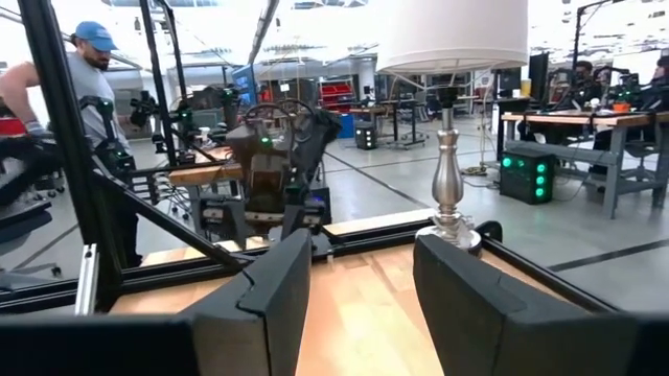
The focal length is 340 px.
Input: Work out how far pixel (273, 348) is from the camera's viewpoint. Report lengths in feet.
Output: 0.2ft
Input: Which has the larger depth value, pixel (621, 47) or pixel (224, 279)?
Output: pixel (621, 47)
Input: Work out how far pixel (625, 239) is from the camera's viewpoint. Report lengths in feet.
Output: 8.1ft
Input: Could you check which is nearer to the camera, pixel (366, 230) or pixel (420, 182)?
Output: pixel (366, 230)
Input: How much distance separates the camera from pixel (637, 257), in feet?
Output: 7.2ft
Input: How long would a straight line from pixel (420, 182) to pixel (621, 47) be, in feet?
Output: 8.3ft
